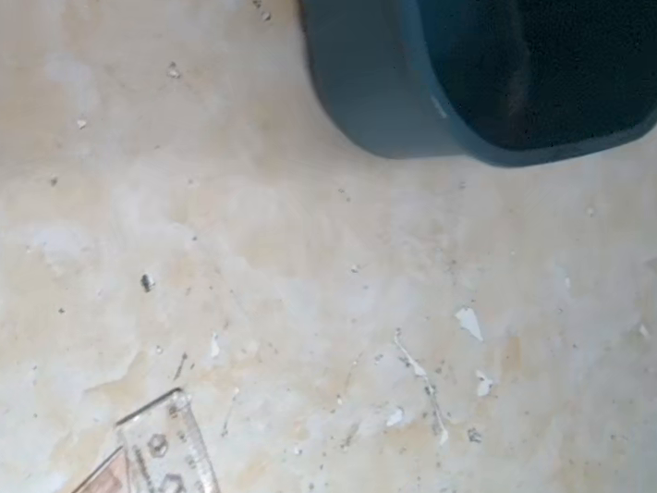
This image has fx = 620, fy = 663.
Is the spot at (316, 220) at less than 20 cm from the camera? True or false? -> False.
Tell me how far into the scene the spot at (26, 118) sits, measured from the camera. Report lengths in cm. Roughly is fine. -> 20 cm.
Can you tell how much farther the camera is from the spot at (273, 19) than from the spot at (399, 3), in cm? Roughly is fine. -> 4 cm.
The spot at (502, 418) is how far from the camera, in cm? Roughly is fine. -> 37 cm.
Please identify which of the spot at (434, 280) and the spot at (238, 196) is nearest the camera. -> The spot at (238, 196).
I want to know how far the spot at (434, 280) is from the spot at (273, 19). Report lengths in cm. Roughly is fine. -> 14 cm.
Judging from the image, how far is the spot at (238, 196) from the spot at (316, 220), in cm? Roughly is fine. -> 4 cm.
